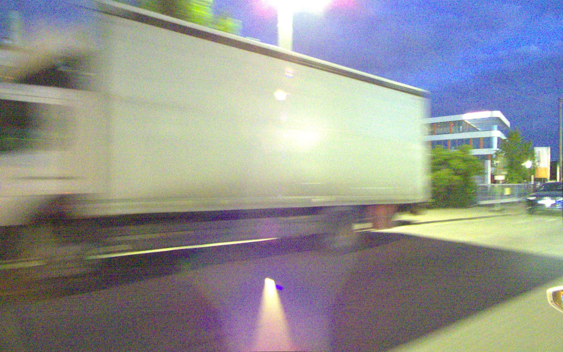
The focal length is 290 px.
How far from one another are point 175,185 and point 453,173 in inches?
743

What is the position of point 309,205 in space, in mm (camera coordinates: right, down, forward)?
(506, 506, 5610)

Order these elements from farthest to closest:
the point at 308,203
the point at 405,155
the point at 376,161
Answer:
the point at 405,155, the point at 376,161, the point at 308,203

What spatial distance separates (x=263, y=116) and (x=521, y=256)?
20.0 ft

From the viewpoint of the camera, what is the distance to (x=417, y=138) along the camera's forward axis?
7.41 m

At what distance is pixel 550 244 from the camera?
7.23 m

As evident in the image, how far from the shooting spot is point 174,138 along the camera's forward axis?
172 inches

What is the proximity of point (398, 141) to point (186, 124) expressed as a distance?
4993 millimetres

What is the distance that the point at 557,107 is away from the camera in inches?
1166

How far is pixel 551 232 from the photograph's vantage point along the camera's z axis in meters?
9.10

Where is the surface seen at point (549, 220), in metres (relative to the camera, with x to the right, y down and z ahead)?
(11.42, 1.75, 12.39)

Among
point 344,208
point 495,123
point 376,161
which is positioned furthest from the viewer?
point 495,123

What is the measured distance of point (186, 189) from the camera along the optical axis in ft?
14.6

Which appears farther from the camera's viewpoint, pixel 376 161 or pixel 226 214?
pixel 376 161

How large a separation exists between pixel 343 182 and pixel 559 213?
1720 centimetres

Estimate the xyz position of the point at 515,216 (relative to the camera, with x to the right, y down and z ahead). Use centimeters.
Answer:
(1172, 184, 1461)

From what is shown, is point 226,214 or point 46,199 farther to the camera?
point 226,214

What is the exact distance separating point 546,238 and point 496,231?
1.36 m

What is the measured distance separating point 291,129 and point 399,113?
10.7ft

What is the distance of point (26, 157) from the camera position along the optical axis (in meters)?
3.67

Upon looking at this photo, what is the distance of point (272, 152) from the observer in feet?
17.1

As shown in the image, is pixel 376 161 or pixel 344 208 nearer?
pixel 344 208

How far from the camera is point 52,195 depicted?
3746mm
